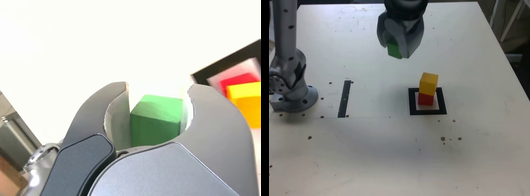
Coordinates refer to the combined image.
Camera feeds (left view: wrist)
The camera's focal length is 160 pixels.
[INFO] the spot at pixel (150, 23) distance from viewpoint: 9.7 inches
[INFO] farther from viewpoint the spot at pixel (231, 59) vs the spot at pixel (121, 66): the spot at pixel (121, 66)
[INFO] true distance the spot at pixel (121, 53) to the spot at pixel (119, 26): 1.8 inches
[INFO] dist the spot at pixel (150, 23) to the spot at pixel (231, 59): 5.1 inches
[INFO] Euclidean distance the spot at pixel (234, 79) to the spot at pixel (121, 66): 7.1 inches
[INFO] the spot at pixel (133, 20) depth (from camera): 10.0 inches
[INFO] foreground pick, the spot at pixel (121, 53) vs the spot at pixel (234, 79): the spot at pixel (234, 79)
